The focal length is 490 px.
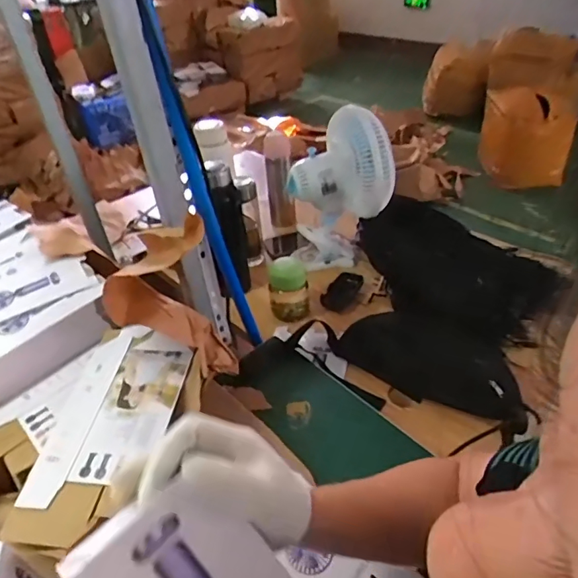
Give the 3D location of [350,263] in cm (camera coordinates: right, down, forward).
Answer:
(12.6, -5.3, 100.3)

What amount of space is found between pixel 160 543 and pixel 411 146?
231.6cm

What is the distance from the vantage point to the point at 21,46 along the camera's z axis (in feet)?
2.589

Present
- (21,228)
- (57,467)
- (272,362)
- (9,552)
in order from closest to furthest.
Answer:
(9,552) → (57,467) → (272,362) → (21,228)

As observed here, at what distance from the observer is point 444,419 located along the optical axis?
0.695 metres

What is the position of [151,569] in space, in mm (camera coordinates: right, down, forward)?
(-81, 165, 286)

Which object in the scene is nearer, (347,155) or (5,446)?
(5,446)

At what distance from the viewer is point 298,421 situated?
27.26 inches

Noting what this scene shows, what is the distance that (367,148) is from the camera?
83.0cm

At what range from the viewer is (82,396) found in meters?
0.625

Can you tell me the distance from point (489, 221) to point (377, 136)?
139.3 centimetres

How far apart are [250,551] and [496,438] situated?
0.472 m

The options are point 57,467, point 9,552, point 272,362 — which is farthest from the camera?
point 272,362

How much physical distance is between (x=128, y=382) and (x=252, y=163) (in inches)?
38.42

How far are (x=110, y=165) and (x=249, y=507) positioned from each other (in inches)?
99.47

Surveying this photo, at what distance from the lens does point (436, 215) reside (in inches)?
38.58

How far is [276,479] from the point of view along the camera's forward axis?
0.330m

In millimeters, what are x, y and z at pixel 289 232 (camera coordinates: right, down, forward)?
(1, -132, 1139)

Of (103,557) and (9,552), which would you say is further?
(9,552)

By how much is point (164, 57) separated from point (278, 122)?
90.67 inches

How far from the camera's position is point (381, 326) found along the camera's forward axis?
82.8cm

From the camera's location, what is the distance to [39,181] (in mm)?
2489

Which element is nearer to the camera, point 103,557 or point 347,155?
point 103,557
